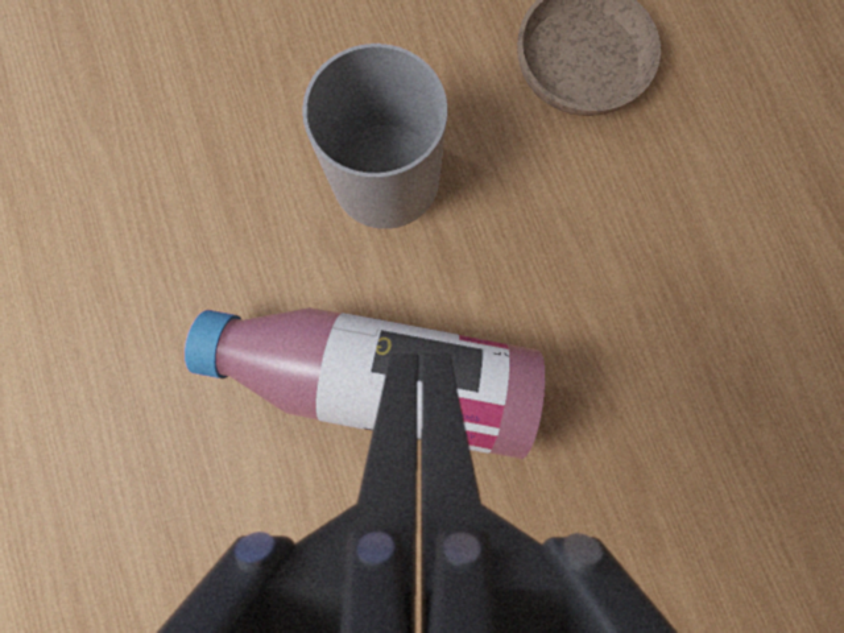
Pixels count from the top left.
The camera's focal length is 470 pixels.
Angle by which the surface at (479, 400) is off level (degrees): 6
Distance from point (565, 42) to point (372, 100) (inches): 4.7
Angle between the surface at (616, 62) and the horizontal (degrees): 0
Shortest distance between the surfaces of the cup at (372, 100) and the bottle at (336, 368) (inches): 2.0
